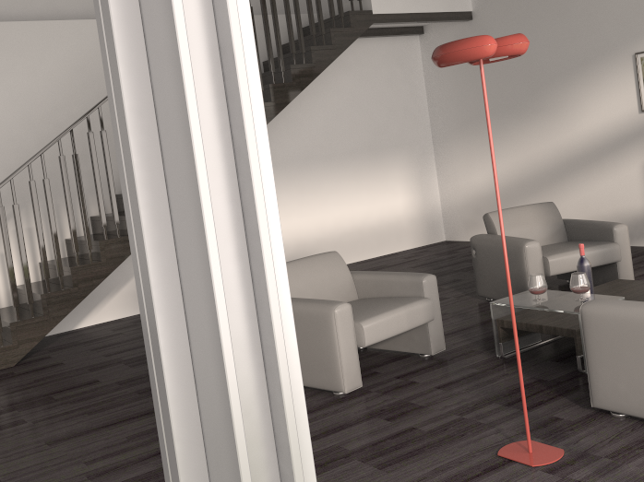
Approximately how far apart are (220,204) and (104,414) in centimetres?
401

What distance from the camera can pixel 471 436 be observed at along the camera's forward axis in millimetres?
3885

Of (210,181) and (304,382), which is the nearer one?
(210,181)

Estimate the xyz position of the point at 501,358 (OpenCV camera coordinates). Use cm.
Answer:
(110, 72, 507)

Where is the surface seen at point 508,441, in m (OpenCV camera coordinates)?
(0.84, 0.91, 3.76)

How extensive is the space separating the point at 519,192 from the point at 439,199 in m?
1.39

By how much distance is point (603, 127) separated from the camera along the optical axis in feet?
27.4

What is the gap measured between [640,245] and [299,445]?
24.6 feet

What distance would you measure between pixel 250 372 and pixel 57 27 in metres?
7.24

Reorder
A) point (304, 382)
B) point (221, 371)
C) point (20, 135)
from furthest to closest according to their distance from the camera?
point (20, 135)
point (304, 382)
point (221, 371)

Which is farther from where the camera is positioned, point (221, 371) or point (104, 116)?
point (104, 116)

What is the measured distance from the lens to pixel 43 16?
8.75 metres

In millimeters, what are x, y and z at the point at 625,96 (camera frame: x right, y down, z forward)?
(3025, -1444, 8058)

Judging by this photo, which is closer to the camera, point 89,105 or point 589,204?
point 89,105

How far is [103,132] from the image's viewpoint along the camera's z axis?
7128 mm

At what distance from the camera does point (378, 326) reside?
15.7 ft

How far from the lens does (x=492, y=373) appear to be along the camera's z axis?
4.79 metres

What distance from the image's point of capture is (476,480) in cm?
341

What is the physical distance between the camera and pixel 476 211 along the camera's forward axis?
10.1 m

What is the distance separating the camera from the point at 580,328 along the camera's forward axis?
14.7ft

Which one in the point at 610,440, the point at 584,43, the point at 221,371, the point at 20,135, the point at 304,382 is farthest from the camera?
the point at 584,43

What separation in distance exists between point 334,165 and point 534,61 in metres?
2.58

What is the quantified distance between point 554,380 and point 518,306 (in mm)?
517
